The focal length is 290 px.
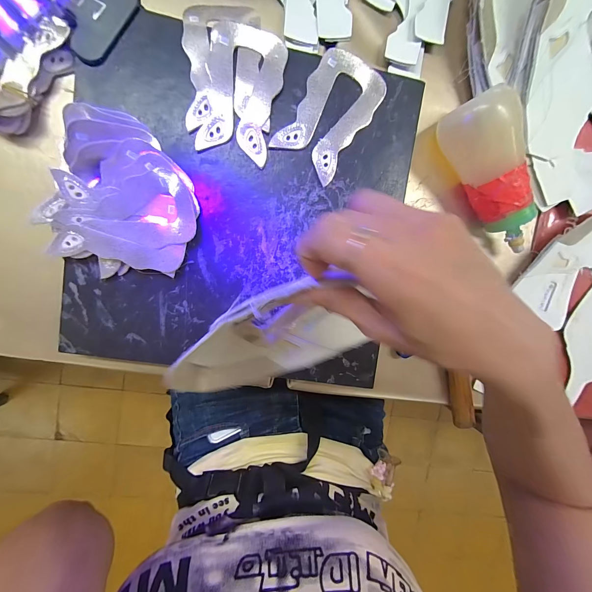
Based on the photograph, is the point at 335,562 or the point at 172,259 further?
the point at 172,259

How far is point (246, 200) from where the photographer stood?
0.893ft

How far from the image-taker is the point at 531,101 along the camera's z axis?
0.967 feet

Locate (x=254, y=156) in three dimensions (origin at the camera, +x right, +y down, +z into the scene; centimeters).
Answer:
(-3.9, -12.8, 26.5)

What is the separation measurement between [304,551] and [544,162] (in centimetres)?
42.6

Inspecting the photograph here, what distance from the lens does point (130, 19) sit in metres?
0.243

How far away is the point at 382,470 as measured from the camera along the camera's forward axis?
36.7 centimetres

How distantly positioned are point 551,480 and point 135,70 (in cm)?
46.3

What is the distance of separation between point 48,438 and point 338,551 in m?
1.224

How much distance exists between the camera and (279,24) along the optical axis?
10.84 inches

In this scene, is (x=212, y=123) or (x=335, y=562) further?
(x=212, y=123)

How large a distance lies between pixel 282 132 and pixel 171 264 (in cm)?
15.9

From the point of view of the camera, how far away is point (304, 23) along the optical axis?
277 millimetres

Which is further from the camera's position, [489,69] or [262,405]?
[262,405]

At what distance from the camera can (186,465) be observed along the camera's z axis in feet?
1.220

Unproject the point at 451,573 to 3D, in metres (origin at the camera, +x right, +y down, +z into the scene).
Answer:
(0.572, 1.019, 1.054)

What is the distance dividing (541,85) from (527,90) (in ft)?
0.063

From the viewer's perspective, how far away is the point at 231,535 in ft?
0.723

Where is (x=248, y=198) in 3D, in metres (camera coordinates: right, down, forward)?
(-0.045, -0.093, 0.272)

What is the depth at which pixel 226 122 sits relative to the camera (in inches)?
10.19

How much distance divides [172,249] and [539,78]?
0.397 metres

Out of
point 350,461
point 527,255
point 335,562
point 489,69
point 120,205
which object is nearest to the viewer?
point 335,562

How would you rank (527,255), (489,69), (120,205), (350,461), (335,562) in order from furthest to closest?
(350,461) → (527,255) → (489,69) → (120,205) → (335,562)
